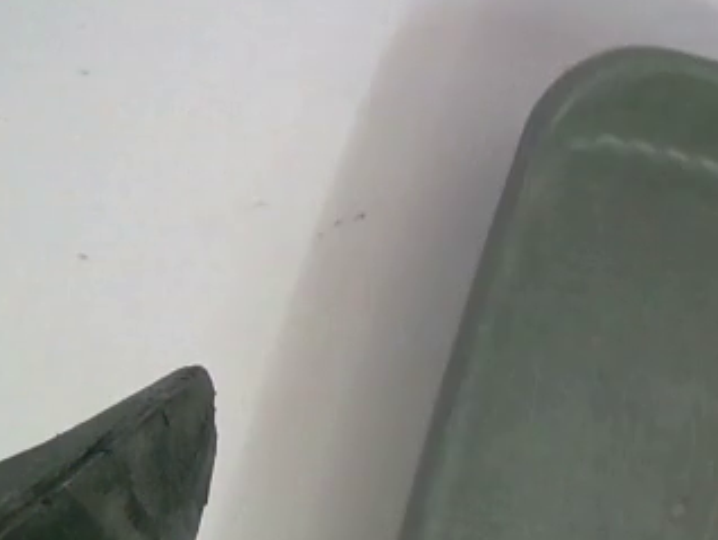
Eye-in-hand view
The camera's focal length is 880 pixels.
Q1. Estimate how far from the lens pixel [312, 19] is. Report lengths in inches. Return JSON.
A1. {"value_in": 15.5}

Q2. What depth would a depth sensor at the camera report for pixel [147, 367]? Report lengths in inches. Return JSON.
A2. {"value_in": 14.2}

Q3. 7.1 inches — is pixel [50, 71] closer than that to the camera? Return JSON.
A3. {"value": false}

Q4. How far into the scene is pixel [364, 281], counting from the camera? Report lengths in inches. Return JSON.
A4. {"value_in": 14.8}

